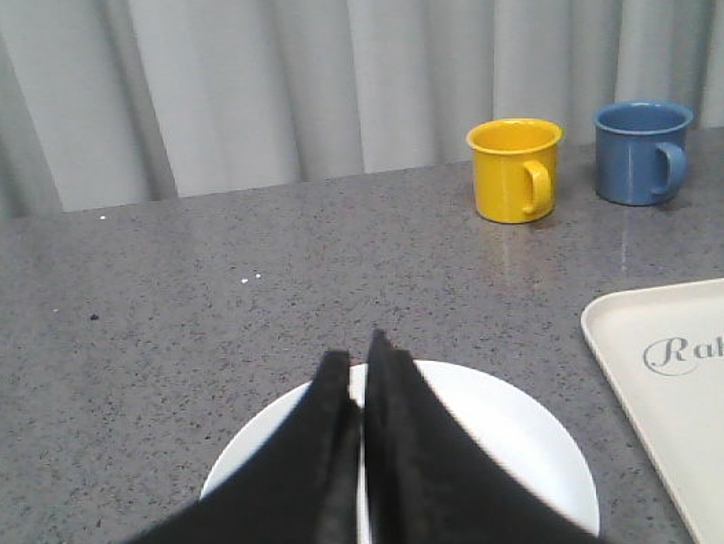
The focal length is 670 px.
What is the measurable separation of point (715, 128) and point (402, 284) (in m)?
0.405

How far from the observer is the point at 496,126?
0.586 meters

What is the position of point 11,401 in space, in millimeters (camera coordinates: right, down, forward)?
(-227, 84, 448)

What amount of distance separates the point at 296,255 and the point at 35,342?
0.207 metres

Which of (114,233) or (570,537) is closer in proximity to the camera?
(570,537)

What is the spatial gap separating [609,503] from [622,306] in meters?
0.154

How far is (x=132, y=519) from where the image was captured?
352 millimetres

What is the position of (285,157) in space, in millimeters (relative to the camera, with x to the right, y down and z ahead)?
(-79, -118, 695)

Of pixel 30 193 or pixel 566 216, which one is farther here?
pixel 30 193

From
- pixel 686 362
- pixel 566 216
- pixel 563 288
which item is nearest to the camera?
pixel 686 362

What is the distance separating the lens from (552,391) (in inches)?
15.30

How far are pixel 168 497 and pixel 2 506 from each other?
92 mm

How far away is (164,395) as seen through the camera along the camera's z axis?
0.433 m

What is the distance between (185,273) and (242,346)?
12.9 centimetres

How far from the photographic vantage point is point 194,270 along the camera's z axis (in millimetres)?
570

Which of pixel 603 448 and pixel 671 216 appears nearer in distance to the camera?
pixel 603 448

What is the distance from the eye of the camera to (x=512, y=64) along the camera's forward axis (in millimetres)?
649

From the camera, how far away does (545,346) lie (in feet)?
1.392

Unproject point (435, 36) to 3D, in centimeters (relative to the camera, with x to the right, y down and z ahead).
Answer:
(7.2, -22.9, 64.8)

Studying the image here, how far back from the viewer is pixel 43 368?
47.6cm

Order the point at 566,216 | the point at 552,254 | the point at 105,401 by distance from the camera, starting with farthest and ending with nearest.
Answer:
the point at 566,216, the point at 552,254, the point at 105,401

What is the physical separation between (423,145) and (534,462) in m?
0.419

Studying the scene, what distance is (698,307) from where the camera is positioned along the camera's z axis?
17.00 inches
